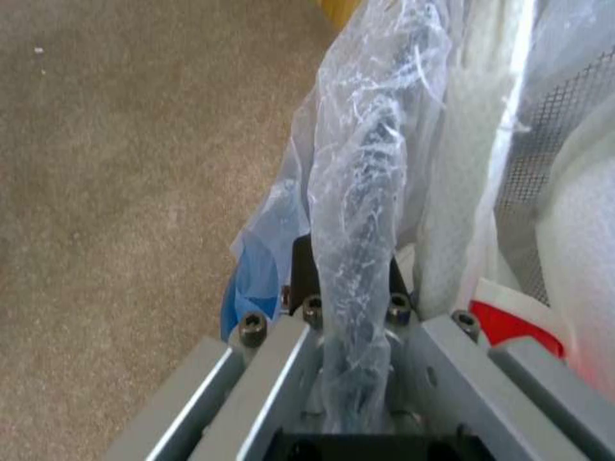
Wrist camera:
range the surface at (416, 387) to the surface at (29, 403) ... 431mm.
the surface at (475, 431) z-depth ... 70mm.
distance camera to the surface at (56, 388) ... 347mm.
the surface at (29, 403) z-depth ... 340mm.
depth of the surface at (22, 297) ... 373mm.
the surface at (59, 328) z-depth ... 367mm.
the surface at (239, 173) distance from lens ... 468mm.
